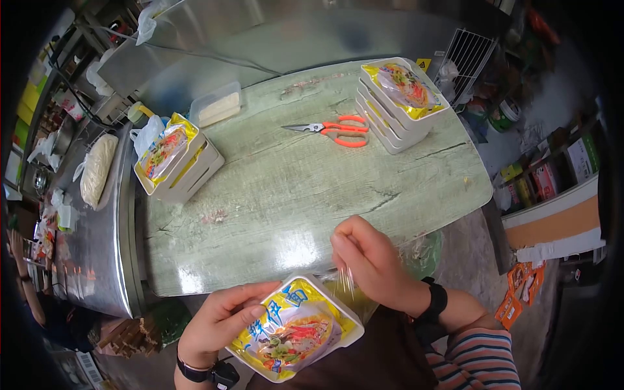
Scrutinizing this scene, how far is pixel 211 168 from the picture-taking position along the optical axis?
1.430ft

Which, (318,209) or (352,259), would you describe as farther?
(318,209)

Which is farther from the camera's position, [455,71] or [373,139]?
[455,71]

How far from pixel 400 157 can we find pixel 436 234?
0.416 m

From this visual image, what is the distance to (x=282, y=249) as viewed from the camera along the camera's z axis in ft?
1.270

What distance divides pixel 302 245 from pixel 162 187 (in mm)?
306

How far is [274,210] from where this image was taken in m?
0.413

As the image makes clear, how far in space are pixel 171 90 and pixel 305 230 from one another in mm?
588

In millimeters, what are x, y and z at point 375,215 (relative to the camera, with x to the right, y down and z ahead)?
(137, 42, 391)

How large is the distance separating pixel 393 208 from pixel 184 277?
0.505m

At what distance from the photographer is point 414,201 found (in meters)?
0.390

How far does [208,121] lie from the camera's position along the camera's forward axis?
0.504 m

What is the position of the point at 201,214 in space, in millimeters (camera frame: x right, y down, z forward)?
(-254, 47, 427)

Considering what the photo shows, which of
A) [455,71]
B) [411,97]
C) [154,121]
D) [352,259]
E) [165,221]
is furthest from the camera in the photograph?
[455,71]

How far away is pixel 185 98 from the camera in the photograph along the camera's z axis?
0.488 metres

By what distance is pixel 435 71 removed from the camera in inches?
24.52

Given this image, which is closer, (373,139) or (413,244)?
(373,139)

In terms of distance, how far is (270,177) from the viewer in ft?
1.424

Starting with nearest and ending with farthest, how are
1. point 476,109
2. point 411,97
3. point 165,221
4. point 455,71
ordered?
point 411,97
point 165,221
point 455,71
point 476,109

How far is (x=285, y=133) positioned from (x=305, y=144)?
60mm

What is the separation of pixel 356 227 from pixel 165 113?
64.0cm

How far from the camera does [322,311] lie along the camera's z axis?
0.198m

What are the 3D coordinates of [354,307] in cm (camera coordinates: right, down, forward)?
(6.4, 15.9, 24.5)
